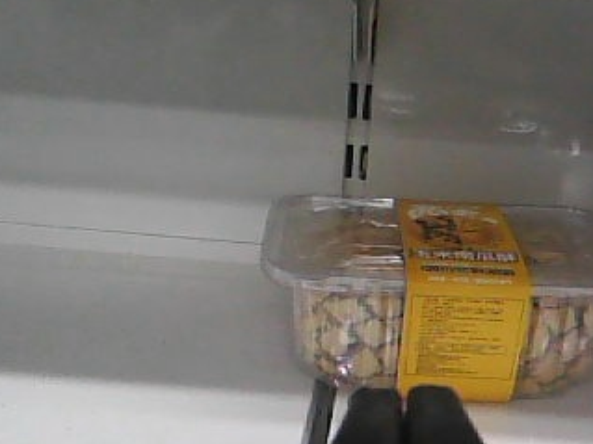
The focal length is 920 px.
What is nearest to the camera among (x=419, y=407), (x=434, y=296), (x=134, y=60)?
(x=419, y=407)

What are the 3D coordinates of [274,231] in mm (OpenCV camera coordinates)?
(-14, 6, 589)

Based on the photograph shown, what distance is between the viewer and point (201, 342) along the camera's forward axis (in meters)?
0.639

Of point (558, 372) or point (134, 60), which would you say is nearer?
point (558, 372)

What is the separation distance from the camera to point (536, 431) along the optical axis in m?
0.531

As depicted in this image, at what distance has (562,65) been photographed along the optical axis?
674 millimetres

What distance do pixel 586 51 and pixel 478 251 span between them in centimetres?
21.8

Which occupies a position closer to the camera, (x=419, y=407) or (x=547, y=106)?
(x=419, y=407)

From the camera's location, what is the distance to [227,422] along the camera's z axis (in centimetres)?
54.5

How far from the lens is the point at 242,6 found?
700 millimetres

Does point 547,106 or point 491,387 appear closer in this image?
point 491,387

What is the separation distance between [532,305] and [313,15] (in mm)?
295

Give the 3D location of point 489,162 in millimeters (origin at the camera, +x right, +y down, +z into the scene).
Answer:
(151, -47, 709)

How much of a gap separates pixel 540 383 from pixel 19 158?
452 millimetres

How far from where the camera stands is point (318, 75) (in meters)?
0.708

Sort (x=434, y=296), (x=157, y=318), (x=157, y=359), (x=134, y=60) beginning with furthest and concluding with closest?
1. (x=134, y=60)
2. (x=157, y=318)
3. (x=157, y=359)
4. (x=434, y=296)

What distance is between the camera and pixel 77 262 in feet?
2.502

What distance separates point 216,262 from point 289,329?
0.131 metres

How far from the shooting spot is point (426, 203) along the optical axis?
63.4 centimetres

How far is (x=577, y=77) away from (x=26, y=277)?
0.446 meters

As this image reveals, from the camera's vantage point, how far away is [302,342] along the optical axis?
565 mm

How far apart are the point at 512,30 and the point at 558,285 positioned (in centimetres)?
23.6

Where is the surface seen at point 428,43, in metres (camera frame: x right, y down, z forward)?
(0.099, -0.135, 0.685)
